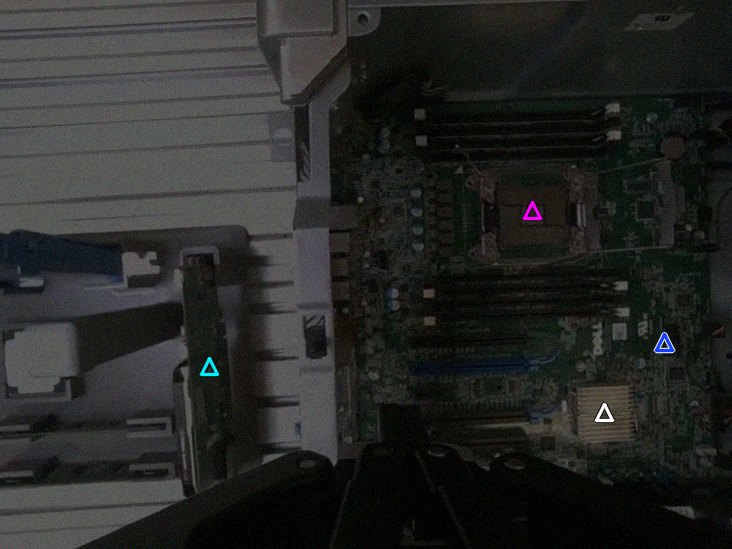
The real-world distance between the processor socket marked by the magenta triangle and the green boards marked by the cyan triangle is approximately 27 centimetres.
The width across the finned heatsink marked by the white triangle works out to 4 centimetres.
